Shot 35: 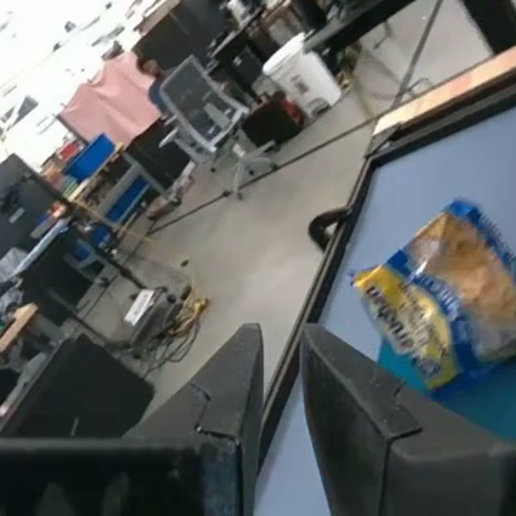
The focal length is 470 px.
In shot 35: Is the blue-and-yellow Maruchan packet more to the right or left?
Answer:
right
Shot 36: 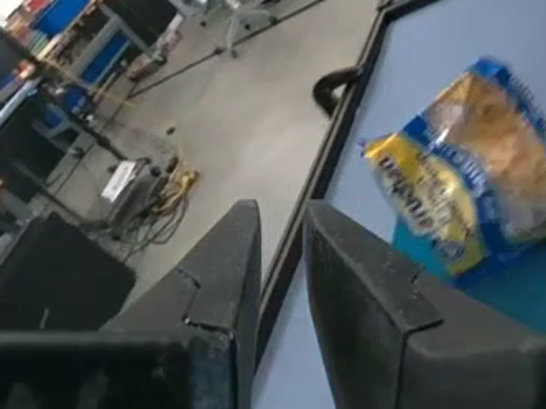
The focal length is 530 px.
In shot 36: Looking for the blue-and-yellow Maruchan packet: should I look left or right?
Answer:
right
